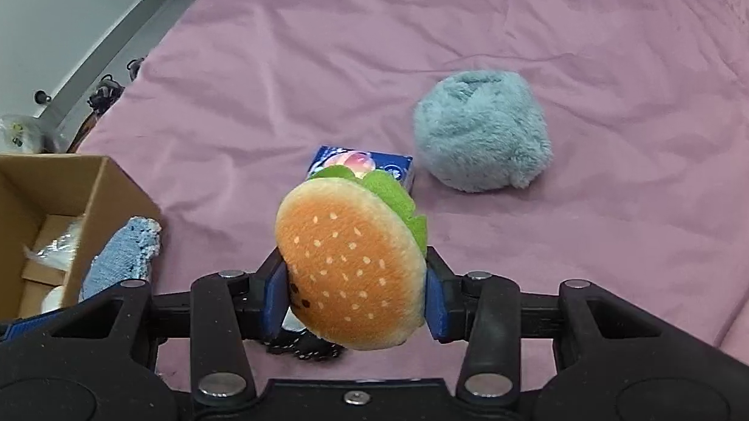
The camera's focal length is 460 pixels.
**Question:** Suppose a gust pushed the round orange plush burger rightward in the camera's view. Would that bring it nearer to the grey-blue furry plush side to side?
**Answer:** Yes.

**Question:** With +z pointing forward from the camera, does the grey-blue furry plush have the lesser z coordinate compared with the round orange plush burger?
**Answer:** No.

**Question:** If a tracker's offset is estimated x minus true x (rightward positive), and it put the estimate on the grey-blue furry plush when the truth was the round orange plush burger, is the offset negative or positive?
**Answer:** Positive.

